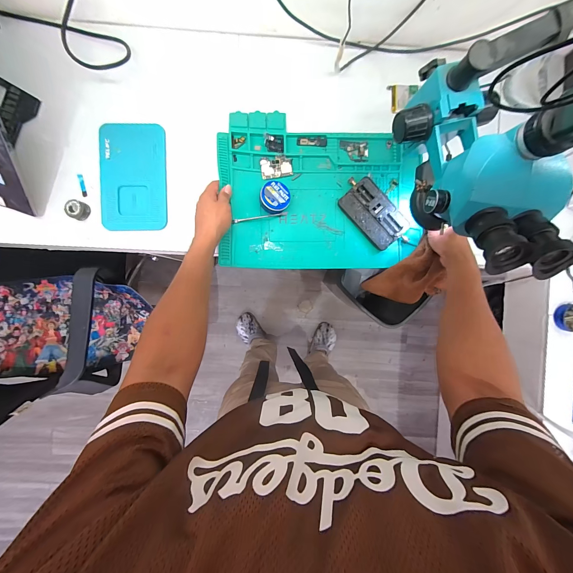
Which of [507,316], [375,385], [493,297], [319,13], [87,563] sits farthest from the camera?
[375,385]

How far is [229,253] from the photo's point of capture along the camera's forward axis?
523mm

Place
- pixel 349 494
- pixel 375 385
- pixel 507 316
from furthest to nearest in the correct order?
pixel 375 385
pixel 507 316
pixel 349 494

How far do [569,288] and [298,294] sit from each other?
0.964m

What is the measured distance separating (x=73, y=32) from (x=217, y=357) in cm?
121.1

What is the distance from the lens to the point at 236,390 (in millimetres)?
646

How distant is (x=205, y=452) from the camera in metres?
0.261

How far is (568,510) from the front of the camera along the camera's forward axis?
0.190 m

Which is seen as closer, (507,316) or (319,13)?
(319,13)

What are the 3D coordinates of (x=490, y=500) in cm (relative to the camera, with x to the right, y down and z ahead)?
(16.3, 17.1, 20.4)

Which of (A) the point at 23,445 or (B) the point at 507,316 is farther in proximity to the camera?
(A) the point at 23,445

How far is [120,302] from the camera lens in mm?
809

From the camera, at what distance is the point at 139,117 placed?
24.82 inches

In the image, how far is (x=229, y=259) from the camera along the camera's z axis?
52.1cm

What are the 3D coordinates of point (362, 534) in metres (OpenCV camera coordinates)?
(0.054, 0.175, 0.180)

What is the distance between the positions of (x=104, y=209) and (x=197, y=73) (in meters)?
0.400

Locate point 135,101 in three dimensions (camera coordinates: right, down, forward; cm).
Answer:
(-36.6, -44.9, 61.9)

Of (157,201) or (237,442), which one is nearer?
(237,442)

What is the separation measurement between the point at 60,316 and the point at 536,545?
3.579ft

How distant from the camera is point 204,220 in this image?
0.462 meters

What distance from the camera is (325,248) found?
0.575m

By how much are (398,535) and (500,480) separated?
0.125 meters

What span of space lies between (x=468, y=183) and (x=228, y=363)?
1272mm
